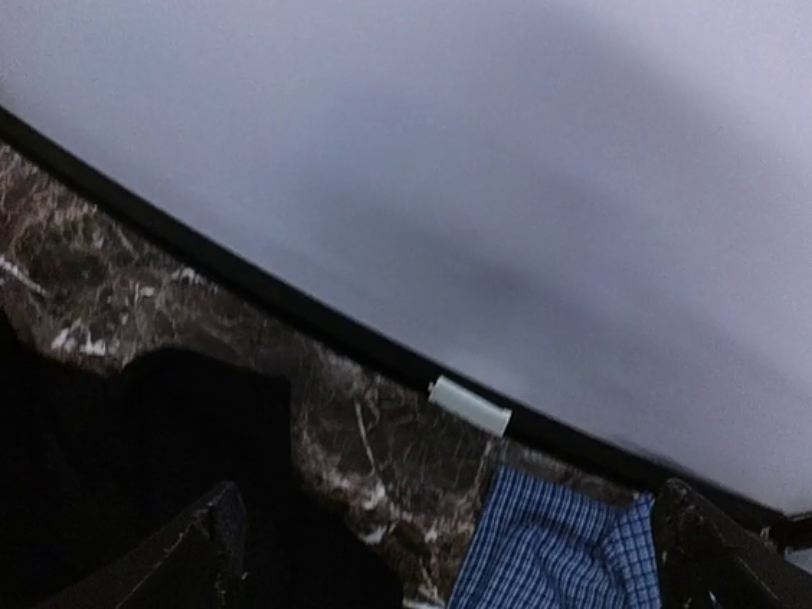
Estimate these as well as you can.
With the gripper as reference, the cloth at (552, 547) sits to the right.
Seen from the wrist camera, the cloth at (552, 547) sits off the gripper axis vertically, at 19 cm down.
The black garment at (104, 457) lies roughly 26 cm from the fingertips.
Depth-wise, along the approach, the cloth at (552, 547) lies in front of the fingers by 10 cm.
